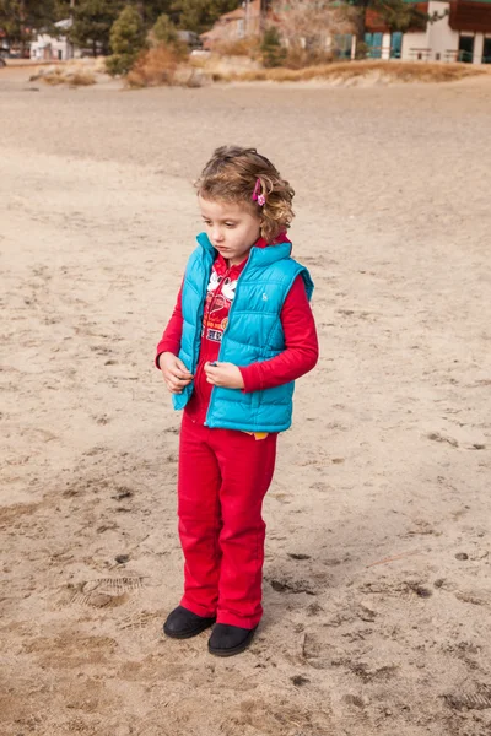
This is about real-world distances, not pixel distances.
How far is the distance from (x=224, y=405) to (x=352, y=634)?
85 cm

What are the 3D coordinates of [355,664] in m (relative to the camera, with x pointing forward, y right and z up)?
(2.79, 0.31, -0.84)

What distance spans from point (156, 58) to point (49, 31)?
24166 mm

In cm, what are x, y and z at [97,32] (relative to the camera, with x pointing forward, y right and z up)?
(4906, -738, 1674)

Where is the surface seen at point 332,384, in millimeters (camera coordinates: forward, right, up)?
(5250, 462, -88)

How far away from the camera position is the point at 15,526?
11.8 feet

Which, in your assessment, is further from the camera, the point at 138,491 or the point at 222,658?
the point at 138,491

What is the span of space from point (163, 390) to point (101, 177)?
8295 millimetres

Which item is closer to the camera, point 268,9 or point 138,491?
point 138,491

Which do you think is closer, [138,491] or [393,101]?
[138,491]

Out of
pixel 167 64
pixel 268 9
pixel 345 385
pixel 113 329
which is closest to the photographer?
pixel 345 385

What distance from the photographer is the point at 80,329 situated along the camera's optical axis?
20.1ft

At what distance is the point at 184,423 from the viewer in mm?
2797

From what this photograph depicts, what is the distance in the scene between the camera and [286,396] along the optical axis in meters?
2.71

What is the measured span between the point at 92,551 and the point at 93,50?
51.0 m

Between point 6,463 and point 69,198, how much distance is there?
751cm

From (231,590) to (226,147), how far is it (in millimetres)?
1262

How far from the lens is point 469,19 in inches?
1528

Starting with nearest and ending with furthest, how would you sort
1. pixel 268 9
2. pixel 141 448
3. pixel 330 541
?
pixel 330 541 → pixel 141 448 → pixel 268 9

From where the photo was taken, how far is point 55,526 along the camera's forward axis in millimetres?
3596

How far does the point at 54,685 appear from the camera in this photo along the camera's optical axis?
8.71 ft

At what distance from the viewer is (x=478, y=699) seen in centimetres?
263

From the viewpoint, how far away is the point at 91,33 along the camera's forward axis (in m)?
49.4
